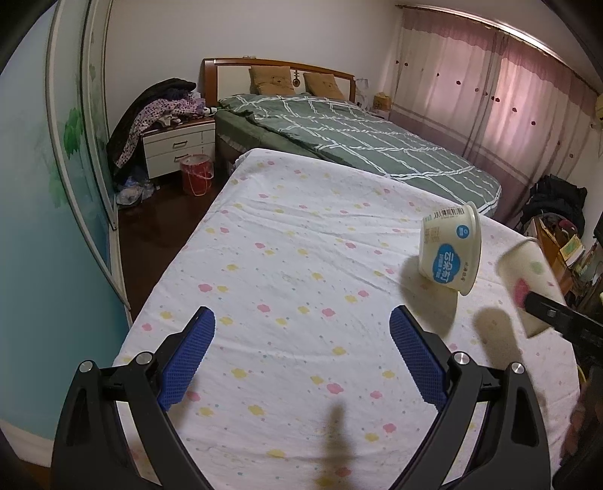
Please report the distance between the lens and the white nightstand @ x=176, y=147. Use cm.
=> Approximately 143.3 centimeters.
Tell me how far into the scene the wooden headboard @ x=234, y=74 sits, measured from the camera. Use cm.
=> I'd say 157.6 centimeters.
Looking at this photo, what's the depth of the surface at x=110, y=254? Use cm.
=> 97.5 centimeters, roughly.
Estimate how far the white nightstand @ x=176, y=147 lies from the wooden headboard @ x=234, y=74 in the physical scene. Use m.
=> Roughly 0.875 meters in a straight line.
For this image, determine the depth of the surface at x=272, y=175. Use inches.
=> 12.1 inches from the camera.
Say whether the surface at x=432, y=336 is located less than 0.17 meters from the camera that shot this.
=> Yes
